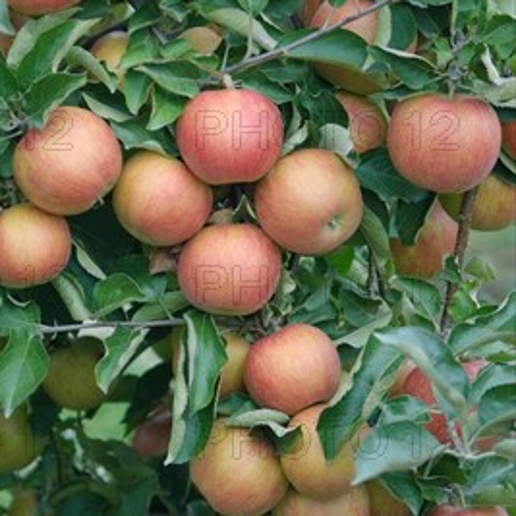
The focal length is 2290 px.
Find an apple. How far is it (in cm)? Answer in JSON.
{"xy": [68, 161], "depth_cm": 151.0}
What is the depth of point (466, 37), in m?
1.57
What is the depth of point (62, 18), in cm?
156.1
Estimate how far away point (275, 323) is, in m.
1.60
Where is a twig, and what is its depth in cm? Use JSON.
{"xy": [458, 254], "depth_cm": 164.1}
